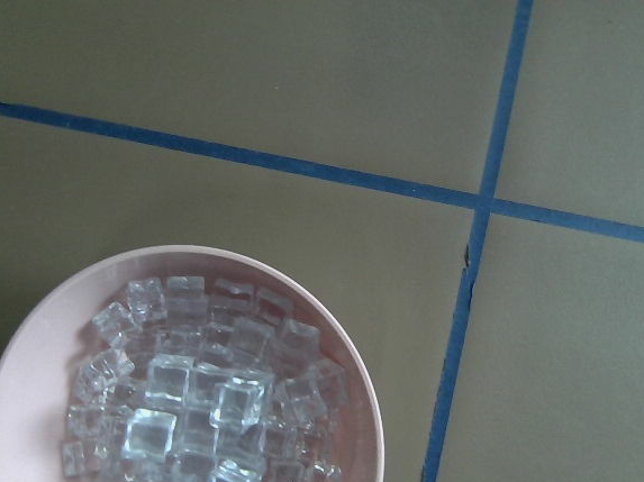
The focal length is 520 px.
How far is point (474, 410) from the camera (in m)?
0.348
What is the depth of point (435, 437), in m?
0.348
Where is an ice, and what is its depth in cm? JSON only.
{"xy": [150, 427], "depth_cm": 29.9}
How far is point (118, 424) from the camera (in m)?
0.307
